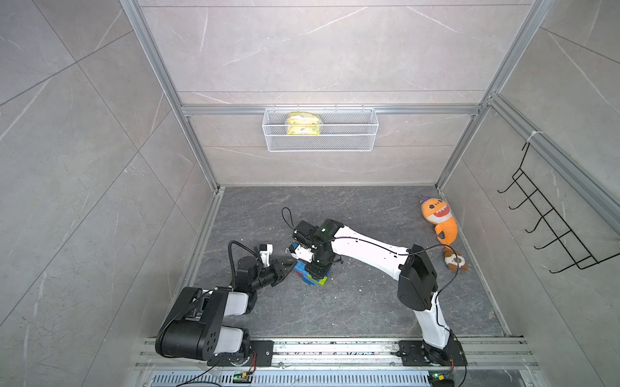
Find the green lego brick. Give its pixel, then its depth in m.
(321, 282), 0.833 m
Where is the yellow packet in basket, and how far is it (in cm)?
(294, 118), 88.2 cm
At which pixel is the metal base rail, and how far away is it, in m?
(269, 362), 0.733 m
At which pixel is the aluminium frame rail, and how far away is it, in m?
(183, 106), 0.930 m
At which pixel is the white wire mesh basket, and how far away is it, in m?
(284, 130), 0.907 m
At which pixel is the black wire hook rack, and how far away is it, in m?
(520, 177), 0.773 m
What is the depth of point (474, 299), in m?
0.869
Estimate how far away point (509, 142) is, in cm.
83.5
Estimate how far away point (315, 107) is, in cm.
90.4
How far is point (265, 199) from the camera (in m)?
1.182
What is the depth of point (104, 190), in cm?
62.9
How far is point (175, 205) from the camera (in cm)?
93.7
